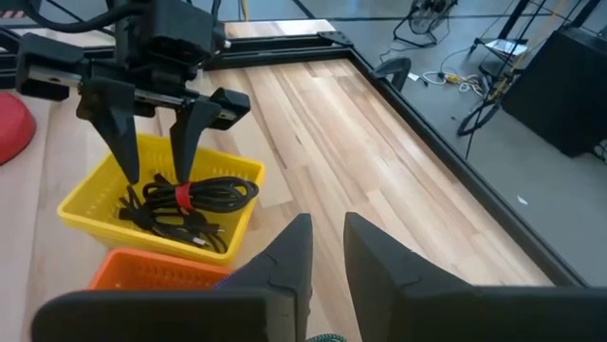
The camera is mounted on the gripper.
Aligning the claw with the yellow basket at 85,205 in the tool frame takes 0.207m left and 0.070m down.
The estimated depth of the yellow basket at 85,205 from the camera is 0.278m.
